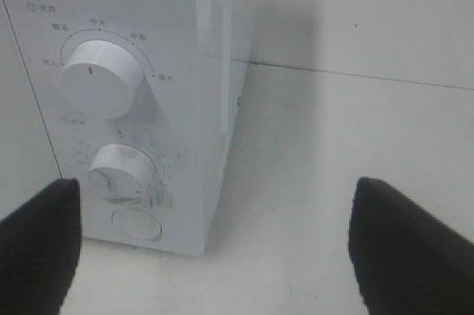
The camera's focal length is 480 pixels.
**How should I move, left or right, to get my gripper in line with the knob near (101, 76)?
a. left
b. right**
a.

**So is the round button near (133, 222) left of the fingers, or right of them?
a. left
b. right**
a.

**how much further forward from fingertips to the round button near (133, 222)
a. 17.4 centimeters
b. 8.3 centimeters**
a.

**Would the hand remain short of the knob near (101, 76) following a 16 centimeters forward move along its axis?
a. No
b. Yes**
a.

